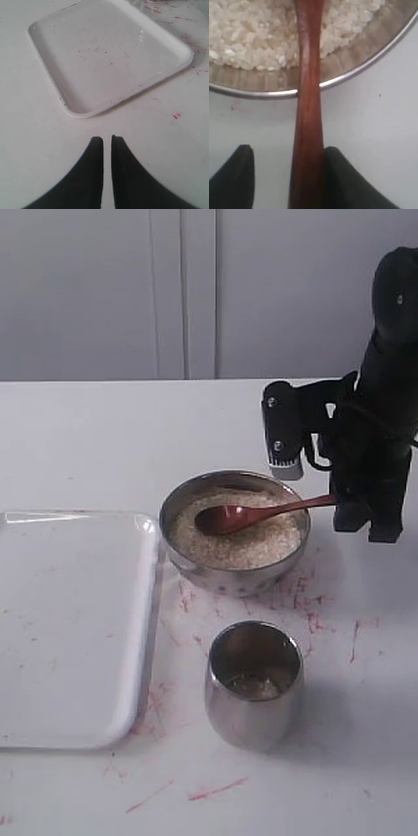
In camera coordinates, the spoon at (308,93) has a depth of 10.6 cm.
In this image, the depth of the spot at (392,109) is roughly 20.8 cm.
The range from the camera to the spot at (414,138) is 22.1 cm.
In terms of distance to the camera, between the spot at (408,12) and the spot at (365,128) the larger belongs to the spot at (365,128).
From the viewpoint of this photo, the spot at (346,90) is 19.3 cm away.
